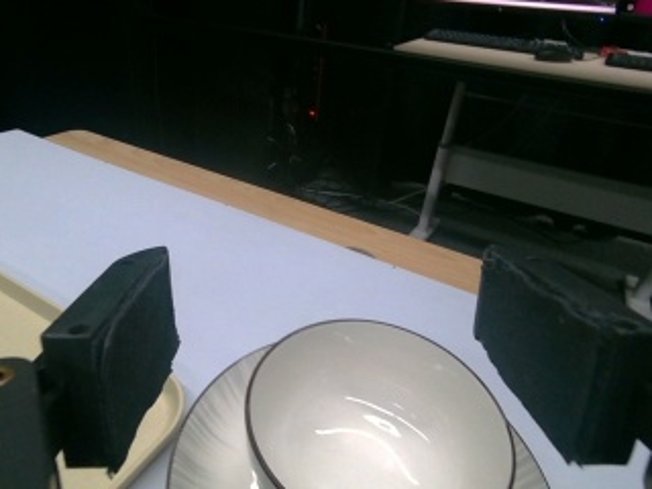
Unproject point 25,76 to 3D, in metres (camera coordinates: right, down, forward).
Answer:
(-0.721, -0.405, 0.994)

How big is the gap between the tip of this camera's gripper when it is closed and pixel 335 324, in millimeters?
129

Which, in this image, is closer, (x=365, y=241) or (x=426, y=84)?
(x=365, y=241)

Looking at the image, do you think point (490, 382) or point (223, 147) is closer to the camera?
point (490, 382)

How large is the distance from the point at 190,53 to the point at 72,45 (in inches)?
21.04

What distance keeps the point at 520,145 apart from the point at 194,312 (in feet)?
5.236

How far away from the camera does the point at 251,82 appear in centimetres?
162.0

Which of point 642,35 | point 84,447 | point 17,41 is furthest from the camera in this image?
point 642,35

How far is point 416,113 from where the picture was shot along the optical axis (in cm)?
180.3

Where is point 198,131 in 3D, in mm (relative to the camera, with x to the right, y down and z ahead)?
(-516, -458, 1750)

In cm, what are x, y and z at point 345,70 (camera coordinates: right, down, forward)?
(8.0, -75.2, 192.4)

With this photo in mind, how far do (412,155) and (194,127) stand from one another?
0.905 m

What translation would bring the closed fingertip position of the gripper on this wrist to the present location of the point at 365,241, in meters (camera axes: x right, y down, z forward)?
(0.044, -0.010, 0.382)

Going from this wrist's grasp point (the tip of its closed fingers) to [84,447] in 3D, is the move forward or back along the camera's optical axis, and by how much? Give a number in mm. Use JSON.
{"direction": "back", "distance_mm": 48}

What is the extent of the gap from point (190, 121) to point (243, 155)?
0.251 m

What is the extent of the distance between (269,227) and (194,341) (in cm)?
17.6

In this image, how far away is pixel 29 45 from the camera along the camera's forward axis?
0.989 metres

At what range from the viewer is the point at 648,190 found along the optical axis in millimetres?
1551

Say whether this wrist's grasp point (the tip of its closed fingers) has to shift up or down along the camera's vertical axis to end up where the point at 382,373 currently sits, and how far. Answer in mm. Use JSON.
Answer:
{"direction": "down", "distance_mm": 58}

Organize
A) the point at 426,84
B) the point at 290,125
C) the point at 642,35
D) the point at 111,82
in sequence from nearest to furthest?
the point at 111,82
the point at 642,35
the point at 426,84
the point at 290,125

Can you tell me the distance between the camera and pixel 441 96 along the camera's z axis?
69.33 inches

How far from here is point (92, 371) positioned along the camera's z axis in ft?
0.201

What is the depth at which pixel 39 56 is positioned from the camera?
101.8 centimetres

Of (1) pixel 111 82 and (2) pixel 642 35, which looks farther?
(2) pixel 642 35

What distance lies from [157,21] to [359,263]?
4.283ft

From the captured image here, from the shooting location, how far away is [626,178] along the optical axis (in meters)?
1.585

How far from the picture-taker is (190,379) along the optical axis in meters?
0.285
